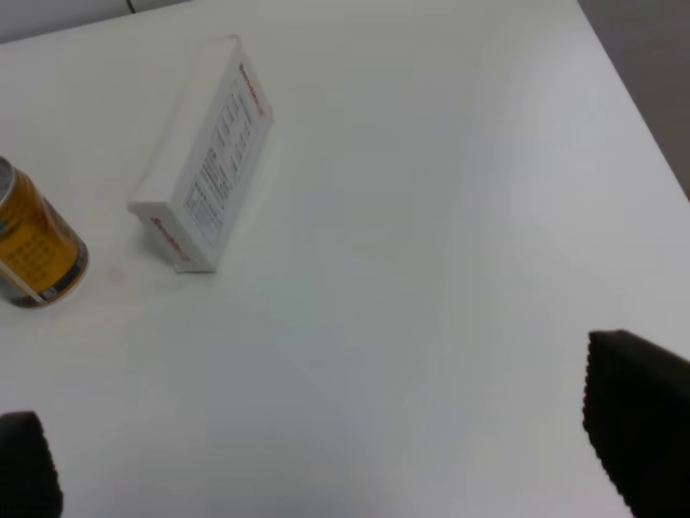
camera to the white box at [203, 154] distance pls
approximately 43.1 centimetres
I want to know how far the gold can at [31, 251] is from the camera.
approximately 42.0 centimetres
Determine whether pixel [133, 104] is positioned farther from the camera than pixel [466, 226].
yep
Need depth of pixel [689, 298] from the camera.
approximately 37.8 centimetres
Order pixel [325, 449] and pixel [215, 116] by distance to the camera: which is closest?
pixel [325, 449]
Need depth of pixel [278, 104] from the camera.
approximately 54.6 centimetres
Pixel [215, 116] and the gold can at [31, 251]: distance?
approximately 14.8 centimetres
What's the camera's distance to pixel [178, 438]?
approximately 37.7 centimetres
